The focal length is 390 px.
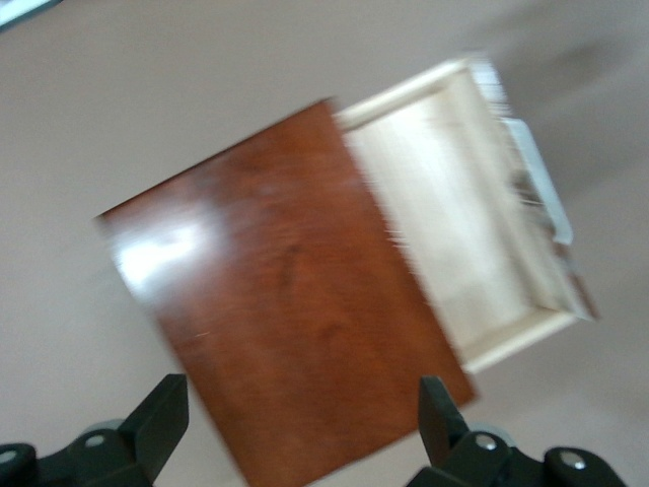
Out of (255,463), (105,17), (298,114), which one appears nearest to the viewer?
(298,114)

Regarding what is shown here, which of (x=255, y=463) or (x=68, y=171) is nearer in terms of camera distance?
(x=255, y=463)

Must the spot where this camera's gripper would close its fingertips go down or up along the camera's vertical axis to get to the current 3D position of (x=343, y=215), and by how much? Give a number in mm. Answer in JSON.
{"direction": "up", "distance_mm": 94}

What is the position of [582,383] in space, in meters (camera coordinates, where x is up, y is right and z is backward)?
(-0.218, 0.411, -0.627)

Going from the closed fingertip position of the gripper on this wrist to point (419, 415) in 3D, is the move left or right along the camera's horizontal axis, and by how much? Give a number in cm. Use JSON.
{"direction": "right", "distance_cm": 4.5}

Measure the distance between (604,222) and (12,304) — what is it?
0.92 meters

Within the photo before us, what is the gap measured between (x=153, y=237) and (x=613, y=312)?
67.7cm

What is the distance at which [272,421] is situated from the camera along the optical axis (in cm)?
39.6

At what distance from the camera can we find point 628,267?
2.015 ft

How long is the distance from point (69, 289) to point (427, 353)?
538 mm

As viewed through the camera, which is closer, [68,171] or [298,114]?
[298,114]

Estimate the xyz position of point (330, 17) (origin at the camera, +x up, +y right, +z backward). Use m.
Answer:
(0.339, 0.004, -0.575)

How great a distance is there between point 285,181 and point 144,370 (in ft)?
1.39

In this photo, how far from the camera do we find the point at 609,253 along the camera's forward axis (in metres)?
0.61

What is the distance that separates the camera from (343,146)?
37.7cm

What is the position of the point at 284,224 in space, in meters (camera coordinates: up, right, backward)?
(0.022, -0.042, -0.382)

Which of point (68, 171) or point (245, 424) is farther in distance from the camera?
point (68, 171)

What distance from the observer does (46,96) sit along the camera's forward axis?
22.60 inches

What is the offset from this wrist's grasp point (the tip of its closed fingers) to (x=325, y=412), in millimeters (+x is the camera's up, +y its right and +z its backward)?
(-104, 8, -232)

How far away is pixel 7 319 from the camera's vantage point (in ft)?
1.96

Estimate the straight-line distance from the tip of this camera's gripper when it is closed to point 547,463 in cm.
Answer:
9.4

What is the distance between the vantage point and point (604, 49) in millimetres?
588

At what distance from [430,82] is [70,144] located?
0.54m

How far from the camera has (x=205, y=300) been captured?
386 millimetres

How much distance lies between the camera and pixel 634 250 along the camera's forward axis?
2.009 ft

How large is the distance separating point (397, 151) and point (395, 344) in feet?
1.03

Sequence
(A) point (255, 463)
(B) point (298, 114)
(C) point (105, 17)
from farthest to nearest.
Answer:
1. (C) point (105, 17)
2. (A) point (255, 463)
3. (B) point (298, 114)
